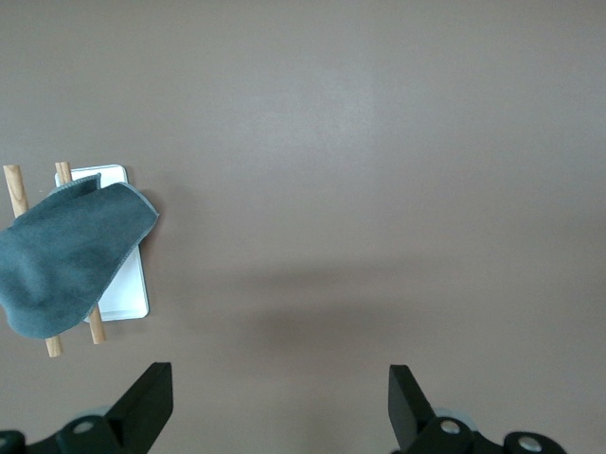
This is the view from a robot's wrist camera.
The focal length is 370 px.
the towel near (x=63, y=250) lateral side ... Left
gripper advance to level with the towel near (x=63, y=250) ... 11.2 in
